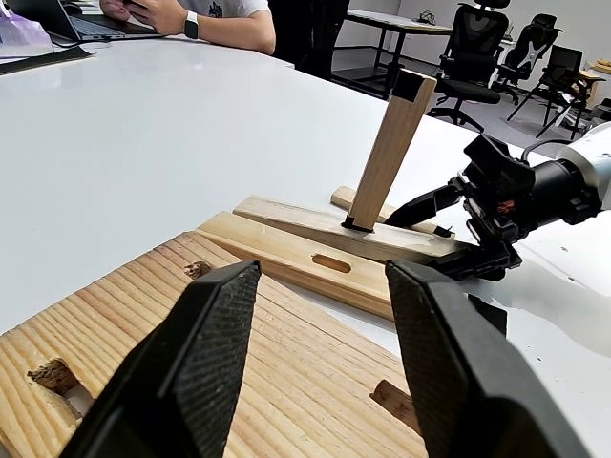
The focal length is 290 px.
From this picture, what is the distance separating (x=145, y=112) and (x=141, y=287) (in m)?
0.37

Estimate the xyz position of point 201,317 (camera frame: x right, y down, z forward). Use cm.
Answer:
(-2.5, 1.5, 6.4)

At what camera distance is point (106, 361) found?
142 mm

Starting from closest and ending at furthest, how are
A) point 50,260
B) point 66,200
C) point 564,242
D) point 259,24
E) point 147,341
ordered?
point 147,341
point 50,260
point 66,200
point 564,242
point 259,24

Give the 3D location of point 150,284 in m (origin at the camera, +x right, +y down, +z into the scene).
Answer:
(-0.101, 0.023, 0.178)

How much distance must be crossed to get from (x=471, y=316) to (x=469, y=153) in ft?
0.67

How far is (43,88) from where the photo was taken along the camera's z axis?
0.45 metres

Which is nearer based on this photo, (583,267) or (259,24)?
(583,267)

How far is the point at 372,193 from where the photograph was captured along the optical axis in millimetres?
249

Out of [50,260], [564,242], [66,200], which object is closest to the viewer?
[50,260]

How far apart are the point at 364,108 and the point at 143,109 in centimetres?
40.4

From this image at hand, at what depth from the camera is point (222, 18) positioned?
88.7cm

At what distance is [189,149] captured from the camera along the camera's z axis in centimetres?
36.8

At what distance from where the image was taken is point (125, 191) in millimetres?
287

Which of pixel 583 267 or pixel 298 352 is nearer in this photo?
pixel 298 352

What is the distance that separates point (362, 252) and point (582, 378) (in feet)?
0.60

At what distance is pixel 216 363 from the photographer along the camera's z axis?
66mm

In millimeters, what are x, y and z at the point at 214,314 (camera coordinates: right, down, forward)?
(-23, 15, 67)

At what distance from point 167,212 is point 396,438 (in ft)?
0.84

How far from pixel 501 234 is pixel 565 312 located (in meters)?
0.10

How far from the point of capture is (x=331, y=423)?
135 millimetres

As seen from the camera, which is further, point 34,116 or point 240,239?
point 34,116

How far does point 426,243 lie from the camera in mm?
262
